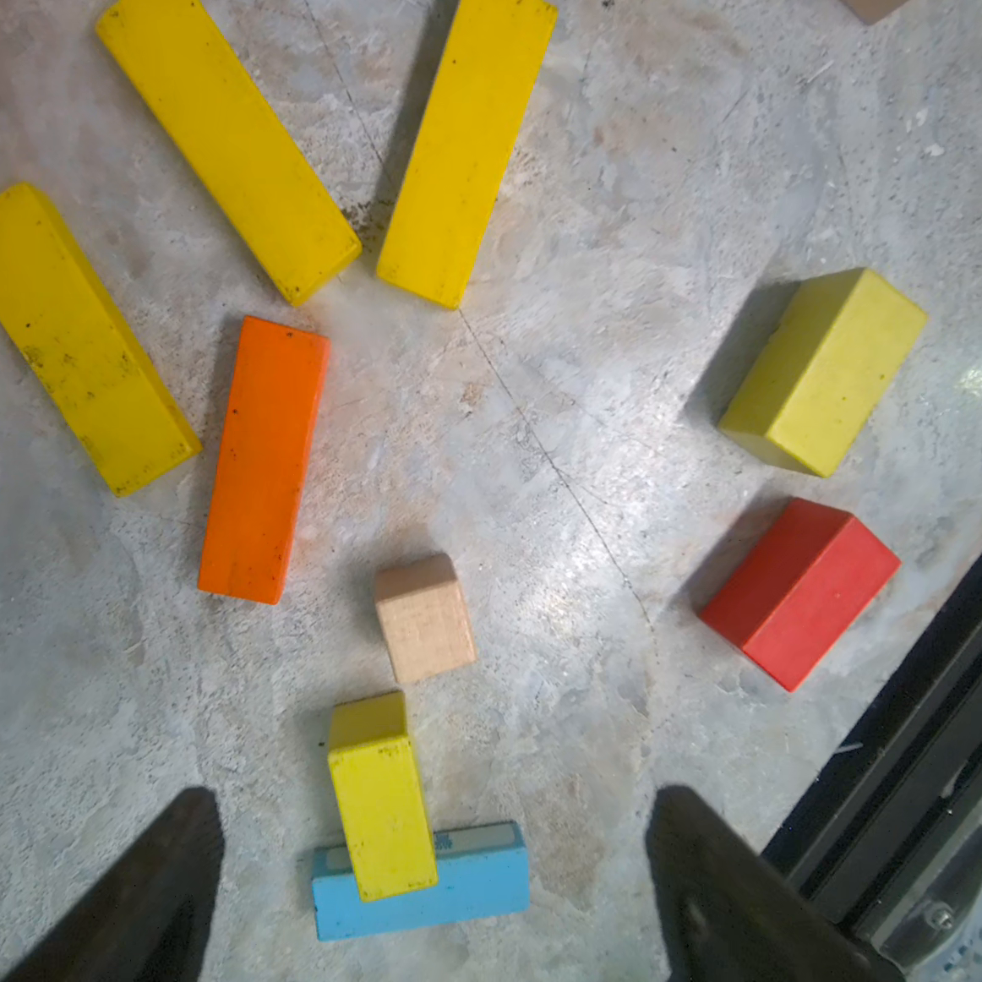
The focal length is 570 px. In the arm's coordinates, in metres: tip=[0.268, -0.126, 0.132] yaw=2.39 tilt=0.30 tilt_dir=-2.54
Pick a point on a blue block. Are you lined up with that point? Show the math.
Blue block: at (478, 888)
Going straight down, the gripper lands at: (416, 592)
Offset right in the picture ~ 0.024 m
Offset up in the picture ~ -0.120 m
Picture right, in the arm's axes = (cos(yaw), sin(yaw)) = (cos(2.39), sin(2.39)) = (-0.731, 0.683)
Picture up, in the arm's axes = (-sin(yaw), cos(yaw)) = (-0.683, -0.731)
Move = offset right * picture right + offset up * picture up = 0.024 * (-0.731, 0.683) + (-0.120) * (-0.683, -0.731) = (0.064, 0.104) m
Goal = tip + move = (0.268, -0.126) + (0.064, 0.104) = (0.332, -0.022) m
Distance to move = sqrt(0.064**2 + 0.104**2) = 0.122 m
Lined up (within 0.02 m)? 0.122 >= 0.02, so no
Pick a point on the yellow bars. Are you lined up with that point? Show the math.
Yellow bars: at (225, 131)
Going straight down, the gripper lands at: (416, 592)
Offset right in the picture ~ -0.056 m
Offset up in the picture ~ 0.134 m
Picture right, in the arm's axes = (cos(yaw), sin(yaw)) = (cos(2.39), sin(2.39)) = (-0.731, 0.683)
Picture up, in the arm's axes = (-sin(yaw), cos(yaw)) = (-0.683, -0.731)
Move = offset right * picture right + offset up * picture up = -0.056 * (-0.731, 0.683) + 0.134 * (-0.683, -0.731) = (-0.051, -0.136) m
Goal = tip + move = (0.268, -0.126) + (-0.051, -0.136) = (0.217, -0.262) m
Distance to move = sqrt((-0.051)**2 + (-0.136)**2) = 0.145 m
Lined up (within 0.02 m)? 0.145 >= 0.02, so no
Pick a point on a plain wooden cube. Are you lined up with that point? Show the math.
Plain wooden cube: at (425, 617)
Going straight down, the gripper lands at: (416, 592)
Offset right in the picture ~ 0.003 m
Offset up in the picture ~ -0.007 m
Picture right, in the arm's axes = (cos(yaw), sin(yaw)) = (cos(2.39), sin(2.39)) = (-0.731, 0.683)
Picture up, in the arm's axes = (-sin(yaw), cos(yaw)) = (-0.683, -0.731)
Move = offset right * picture right + offset up * picture up = 0.003 * (-0.731, 0.683) + (-0.007) * (-0.683, -0.731) = (0.003, 0.007) m
Goal = tip + move = (0.268, -0.126) + (0.003, 0.007) = (0.271, -0.119) m
Distance to move = sqrt(0.003**2 + 0.007**2) = 0.008 m
Lined up (within 0.02 m)? 0.008 < 0.02, so yes
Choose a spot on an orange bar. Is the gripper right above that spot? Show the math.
Orange bar: at (263, 459)
Going straight down, the gripper lands at: (416, 592)
Offset right in the picture ~ -0.050 m
Offset up in the picture ~ 0.041 m
Picture right, in the arm's axes = (cos(yaw), sin(yaw)) = (cos(2.39), sin(2.39)) = (-0.731, 0.683)
Picture up, in the arm's axes = (-sin(yaw), cos(yaw)) = (-0.683, -0.731)
Move = offset right * picture right + offset up * picture up = -0.050 * (-0.731, 0.683) + 0.041 * (-0.683, -0.731) = (0.009, -0.064) m
Goal = tip + move = (0.268, -0.126) + (0.009, -0.064) = (0.277, -0.190) m
Distance to move = sqrt(0.009**2 + (-0.064)**2) = 0.065 m
Lined up (within 0.02 m)? 0.065 >= 0.02, so no
